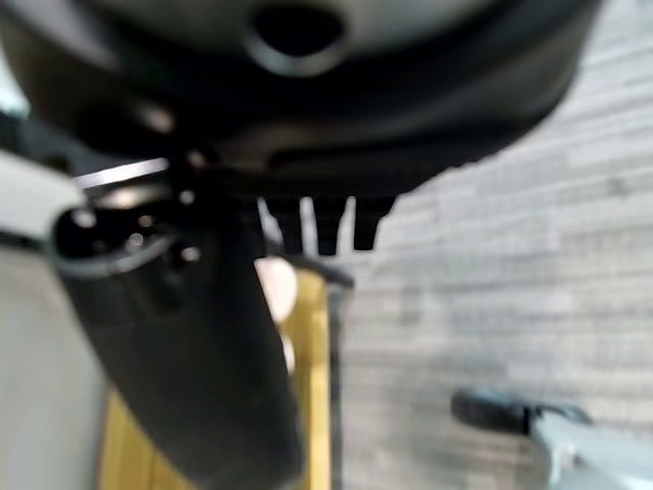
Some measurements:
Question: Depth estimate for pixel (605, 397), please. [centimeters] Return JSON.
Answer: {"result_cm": 45.7}

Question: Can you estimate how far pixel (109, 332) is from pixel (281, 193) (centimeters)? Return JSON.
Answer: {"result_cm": 4.9}

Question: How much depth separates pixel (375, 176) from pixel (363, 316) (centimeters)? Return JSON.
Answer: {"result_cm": 58.7}

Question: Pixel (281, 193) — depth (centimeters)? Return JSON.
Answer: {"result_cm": 6.9}

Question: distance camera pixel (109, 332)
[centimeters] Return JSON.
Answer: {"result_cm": 6.7}

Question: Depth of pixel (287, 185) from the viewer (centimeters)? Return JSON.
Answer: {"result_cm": 6.5}

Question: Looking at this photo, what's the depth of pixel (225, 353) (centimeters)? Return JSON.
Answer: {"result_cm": 7.9}

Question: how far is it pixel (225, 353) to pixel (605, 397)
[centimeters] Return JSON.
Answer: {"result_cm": 61.7}

